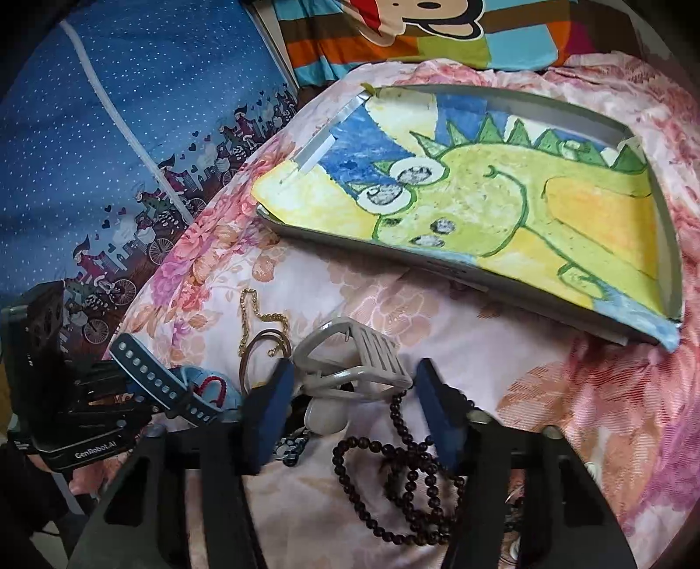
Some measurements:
Q1. The surface at <365, 137> is further than the surface at <428, 179> by how much (centimeters)?
A1. From the viewpoint, the surface at <365, 137> is farther than the surface at <428, 179> by approximately 6 centimeters.

Q2. What's the distance from my viewpoint to the surface at <520, 407> (centimeters)?
A2. The surface at <520, 407> has a depth from the camera of 12 centimeters.

Q3. Depth of the surface at <197, 335> from the viewer (centimeters)?
A3. Along the camera's viewing axis, the surface at <197, 335> is 21 centimeters out.

Q4. Determine whether the surface at <137, 308> is located at a distance greater than 40 centimeters from the camera. (yes/no)
A4. no

Q5. Compute the depth of the surface at <197, 336> in camera coordinates. Answer in centimeters.
A5. The surface at <197, 336> is at a depth of 21 centimeters.

Q6. Please report the distance between the lens and the surface at <518, 367>. Answer in centimeters.
A6. The camera depth at the surface at <518, 367> is 13 centimeters.

Q7. Straight-line distance, the surface at <197, 336> to the surface at <518, 367> (centimeters)?
A7. The distance separating the surface at <197, 336> and the surface at <518, 367> is roughly 25 centimeters.

Q8. Checking: how far is the surface at <365, 137> from the surface at <428, 179> (centimeters)?
A8. distance from the surface at <365, 137> to the surface at <428, 179> is roughly 11 centimeters

